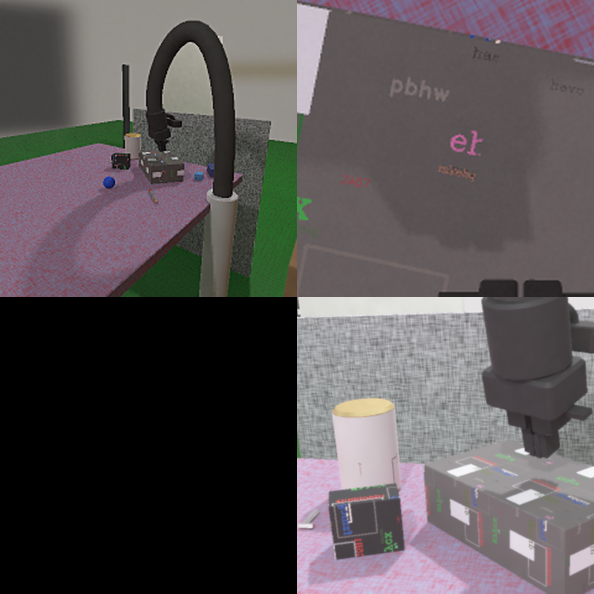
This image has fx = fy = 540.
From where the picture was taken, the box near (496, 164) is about 12 cm away.
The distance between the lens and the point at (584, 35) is 17 cm.
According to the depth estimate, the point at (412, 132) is 12 cm from the camera.
